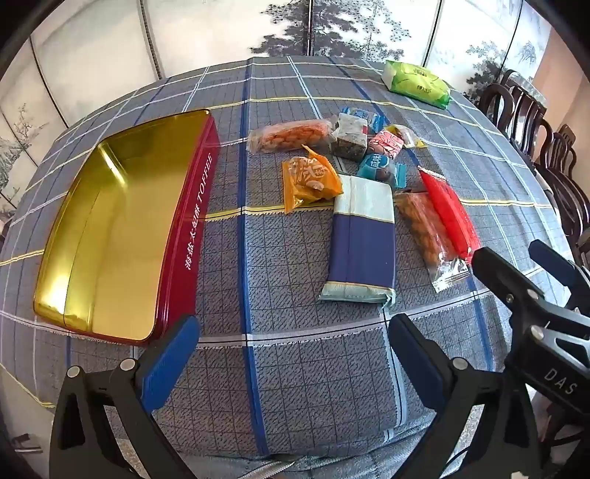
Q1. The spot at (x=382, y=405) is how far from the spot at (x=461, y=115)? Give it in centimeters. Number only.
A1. 55.6

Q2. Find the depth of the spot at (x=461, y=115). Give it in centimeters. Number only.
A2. 33.5

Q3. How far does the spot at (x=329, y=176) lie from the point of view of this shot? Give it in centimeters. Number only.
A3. 17.3

